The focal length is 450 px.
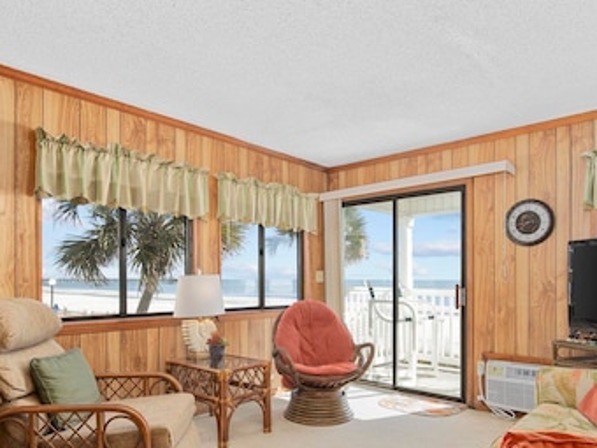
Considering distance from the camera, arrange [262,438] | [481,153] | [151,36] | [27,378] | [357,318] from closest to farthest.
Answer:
1. [27,378]
2. [151,36]
3. [262,438]
4. [481,153]
5. [357,318]

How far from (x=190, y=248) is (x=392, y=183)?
2075mm

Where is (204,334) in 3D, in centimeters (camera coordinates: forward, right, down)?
(355, -74, 90)

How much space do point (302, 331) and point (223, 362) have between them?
86cm

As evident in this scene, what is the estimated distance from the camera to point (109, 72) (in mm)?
3065

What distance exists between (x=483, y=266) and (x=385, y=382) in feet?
5.39

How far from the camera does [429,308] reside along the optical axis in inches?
194

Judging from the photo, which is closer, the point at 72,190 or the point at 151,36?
the point at 151,36

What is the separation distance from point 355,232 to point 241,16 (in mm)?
3032

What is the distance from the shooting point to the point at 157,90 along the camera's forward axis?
3.32m

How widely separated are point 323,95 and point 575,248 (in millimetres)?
2233

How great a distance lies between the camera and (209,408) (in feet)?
11.5

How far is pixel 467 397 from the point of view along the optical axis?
13.1 feet

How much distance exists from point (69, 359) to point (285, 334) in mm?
1842

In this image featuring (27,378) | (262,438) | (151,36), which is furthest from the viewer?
(262,438)

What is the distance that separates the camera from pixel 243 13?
2.41m

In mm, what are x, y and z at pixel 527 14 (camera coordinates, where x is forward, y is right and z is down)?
(2404, 1152, -1024)

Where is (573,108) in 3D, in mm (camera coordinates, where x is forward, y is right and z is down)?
(3564, 2100, -855)

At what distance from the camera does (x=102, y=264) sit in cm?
347

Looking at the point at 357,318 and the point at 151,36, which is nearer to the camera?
the point at 151,36

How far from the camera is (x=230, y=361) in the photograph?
11.5ft

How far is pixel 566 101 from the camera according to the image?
11.3ft
